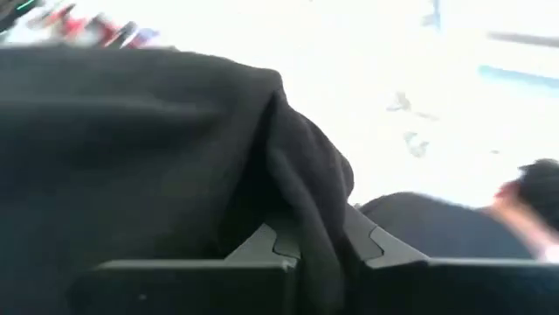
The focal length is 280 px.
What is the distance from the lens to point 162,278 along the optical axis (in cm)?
3.5

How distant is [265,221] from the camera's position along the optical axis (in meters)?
0.074

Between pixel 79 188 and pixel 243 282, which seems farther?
pixel 79 188

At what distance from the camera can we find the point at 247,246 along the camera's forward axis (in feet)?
0.204

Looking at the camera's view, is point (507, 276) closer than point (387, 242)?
Yes

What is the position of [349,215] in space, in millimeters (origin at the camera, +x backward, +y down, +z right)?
(-77, 15, 19)

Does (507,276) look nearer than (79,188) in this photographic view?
Yes

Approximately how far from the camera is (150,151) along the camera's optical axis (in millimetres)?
93

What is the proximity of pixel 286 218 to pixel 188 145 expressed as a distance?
4.2cm

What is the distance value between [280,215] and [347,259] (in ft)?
0.073

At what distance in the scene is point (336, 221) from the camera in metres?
0.072

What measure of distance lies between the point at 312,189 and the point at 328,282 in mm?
24

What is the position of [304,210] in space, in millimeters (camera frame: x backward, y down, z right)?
(-70, 13, 6)

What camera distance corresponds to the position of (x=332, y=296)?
0.060m

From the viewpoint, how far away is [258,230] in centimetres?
6.9

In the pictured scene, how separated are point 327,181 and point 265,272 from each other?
4.6 centimetres

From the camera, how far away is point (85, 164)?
91mm

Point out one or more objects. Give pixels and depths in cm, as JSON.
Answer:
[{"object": "black garment", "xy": [307, 229], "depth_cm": 6.7}]
